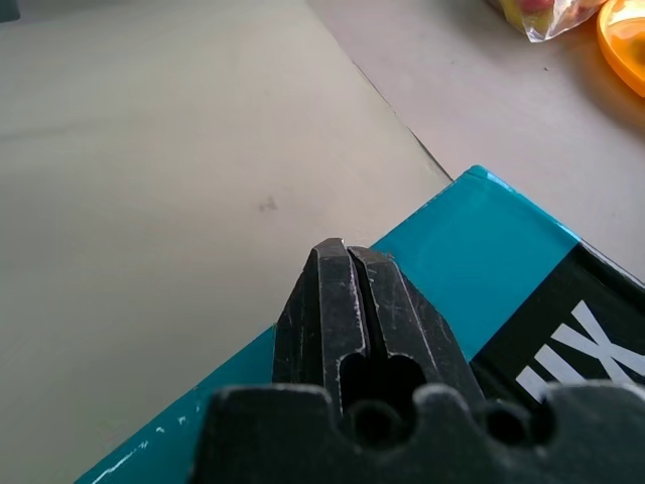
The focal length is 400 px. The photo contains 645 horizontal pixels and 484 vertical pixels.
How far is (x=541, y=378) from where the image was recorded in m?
0.10

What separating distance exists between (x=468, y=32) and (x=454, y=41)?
19 mm

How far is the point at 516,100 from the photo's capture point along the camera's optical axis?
0.902 feet

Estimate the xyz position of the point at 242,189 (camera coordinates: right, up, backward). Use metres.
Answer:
(-0.042, 0.029, -0.222)

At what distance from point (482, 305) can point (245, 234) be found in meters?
0.13

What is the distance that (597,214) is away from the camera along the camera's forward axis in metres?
0.22

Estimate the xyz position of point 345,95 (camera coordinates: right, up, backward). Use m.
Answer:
(0.019, 0.100, -0.272)

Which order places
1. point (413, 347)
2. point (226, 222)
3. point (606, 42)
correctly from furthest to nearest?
point (606, 42) → point (226, 222) → point (413, 347)

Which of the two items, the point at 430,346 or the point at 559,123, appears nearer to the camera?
the point at 430,346

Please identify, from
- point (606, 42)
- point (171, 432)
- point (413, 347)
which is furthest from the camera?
point (606, 42)

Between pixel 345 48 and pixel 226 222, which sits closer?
pixel 226 222

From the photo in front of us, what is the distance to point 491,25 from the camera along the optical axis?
32.3cm

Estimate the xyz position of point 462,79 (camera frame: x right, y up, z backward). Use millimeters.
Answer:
(105, 118, -287)

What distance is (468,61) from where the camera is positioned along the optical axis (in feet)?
0.98

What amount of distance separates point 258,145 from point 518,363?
188 millimetres

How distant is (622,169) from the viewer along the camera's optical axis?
24.3 centimetres

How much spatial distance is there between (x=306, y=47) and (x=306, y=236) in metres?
0.17

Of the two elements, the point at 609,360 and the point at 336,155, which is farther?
the point at 336,155

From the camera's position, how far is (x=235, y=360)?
0.10 meters

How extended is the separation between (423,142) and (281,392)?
22.2 centimetres

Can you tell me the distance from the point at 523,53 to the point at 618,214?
0.501ft

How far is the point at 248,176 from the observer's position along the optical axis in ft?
0.74

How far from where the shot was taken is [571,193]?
23.0cm
